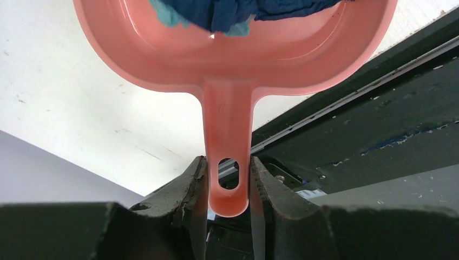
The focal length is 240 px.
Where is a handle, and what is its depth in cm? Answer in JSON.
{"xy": [227, 101], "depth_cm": 11.7}
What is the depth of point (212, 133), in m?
0.125
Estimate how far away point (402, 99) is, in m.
0.199
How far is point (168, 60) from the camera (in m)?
0.130
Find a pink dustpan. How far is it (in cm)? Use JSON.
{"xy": [299, 54], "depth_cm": 12.5}
